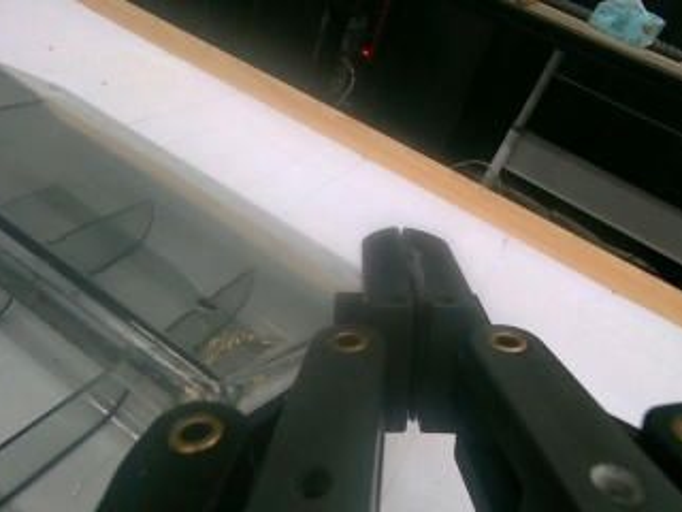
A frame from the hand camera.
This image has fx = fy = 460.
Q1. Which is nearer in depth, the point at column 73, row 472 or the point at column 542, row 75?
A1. the point at column 73, row 472

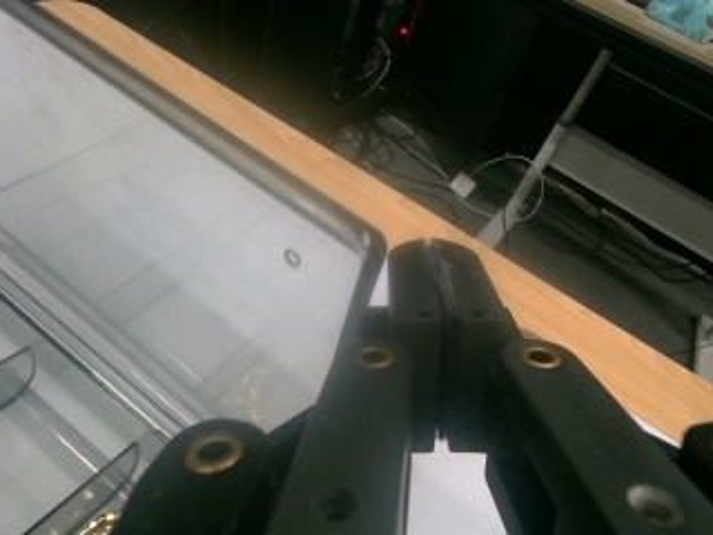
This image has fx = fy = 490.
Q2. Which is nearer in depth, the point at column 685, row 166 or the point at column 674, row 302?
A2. the point at column 685, row 166

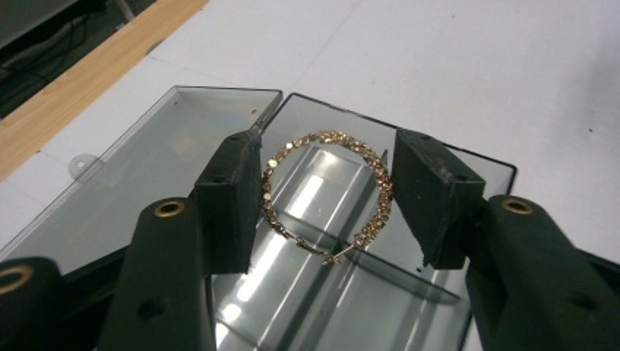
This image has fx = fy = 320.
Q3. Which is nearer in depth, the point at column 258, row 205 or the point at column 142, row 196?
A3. the point at column 258, row 205

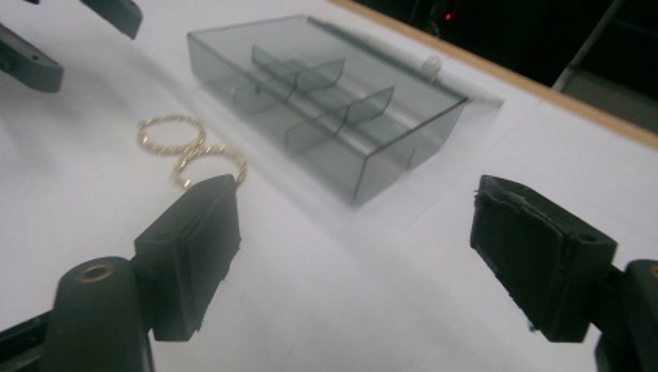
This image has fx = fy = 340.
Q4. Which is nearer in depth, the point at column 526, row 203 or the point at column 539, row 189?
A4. the point at column 526, row 203

